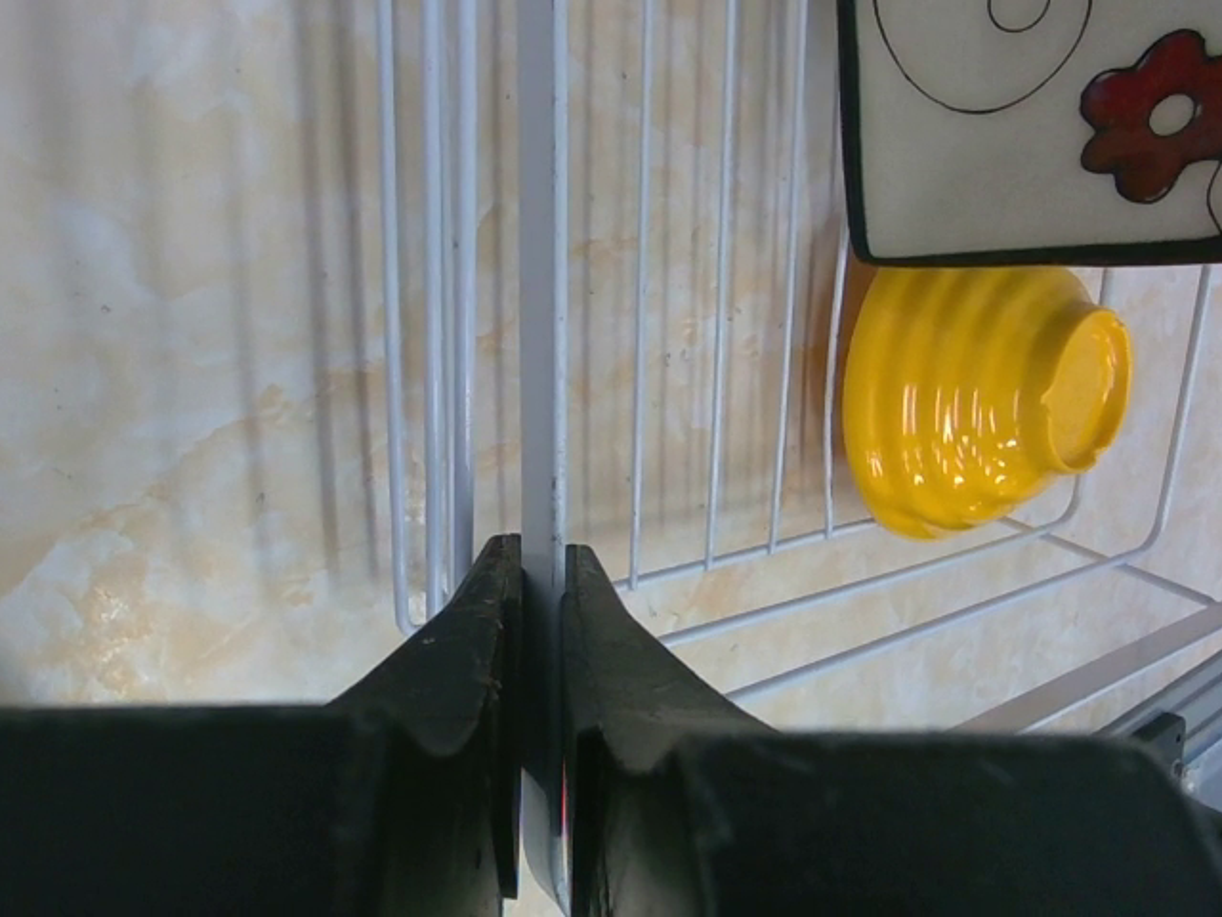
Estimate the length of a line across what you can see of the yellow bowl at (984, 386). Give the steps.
Actual span ~ 10.1 cm
Opposite edges: (844, 403), (1125, 403)
Apparent span = 1125 - 844 = 281 px
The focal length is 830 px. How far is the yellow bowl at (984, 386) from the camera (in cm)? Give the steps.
Distance from the camera = focal length * actual span / apparent span = 830 * 10.1 / 281 = 29.8 cm
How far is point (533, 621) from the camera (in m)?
0.116
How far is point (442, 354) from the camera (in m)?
0.230
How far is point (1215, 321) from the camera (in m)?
0.490
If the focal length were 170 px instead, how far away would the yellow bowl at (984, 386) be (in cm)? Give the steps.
Distance from the camera = focal length * actual span / apparent span = 170 * 10.1 / 281 = 6.1 cm
